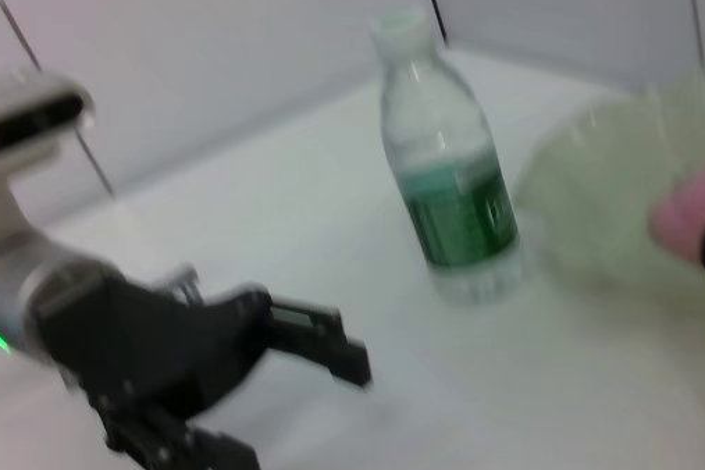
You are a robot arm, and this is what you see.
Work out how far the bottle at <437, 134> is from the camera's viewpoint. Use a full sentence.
The bottle at <437, 134> has a depth from the camera of 17.3 in.
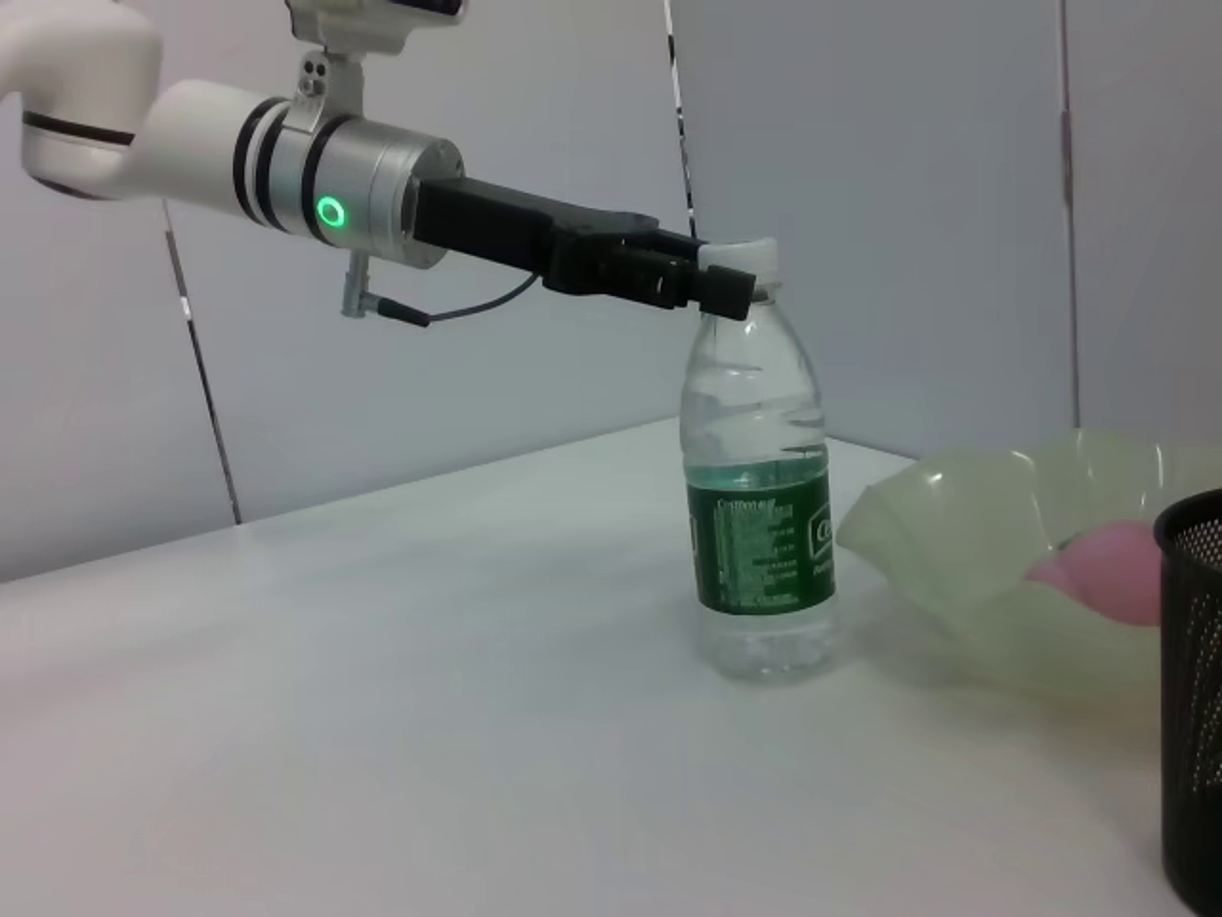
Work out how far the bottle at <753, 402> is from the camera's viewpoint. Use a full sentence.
The bottle at <753, 402> has a depth from the camera of 17.8 in.
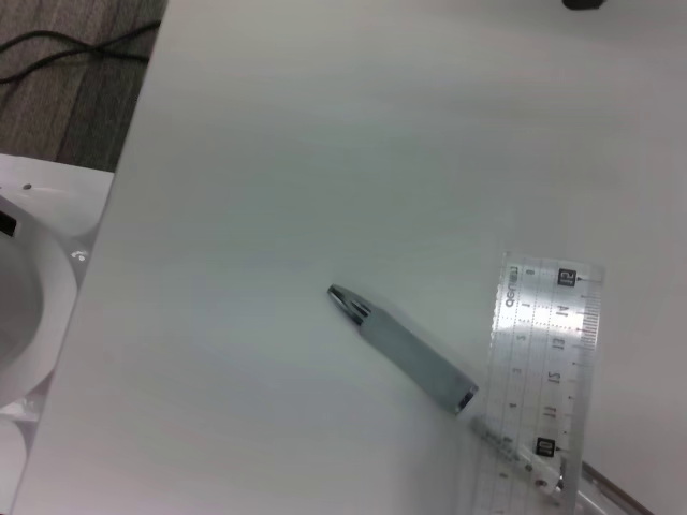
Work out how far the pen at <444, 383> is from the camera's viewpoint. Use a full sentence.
The pen at <444, 383> has a depth from the camera of 7.8 in.
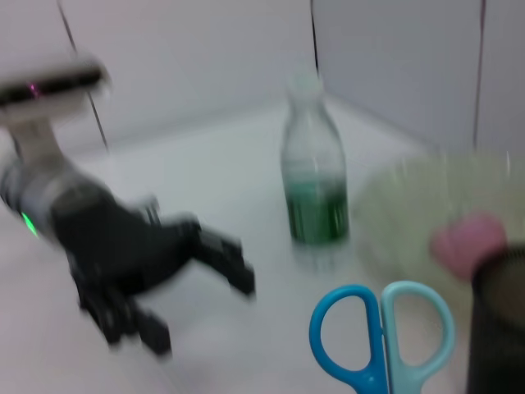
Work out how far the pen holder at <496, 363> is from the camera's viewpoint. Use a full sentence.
The pen holder at <496, 363> has a depth from the camera of 11.2 in.
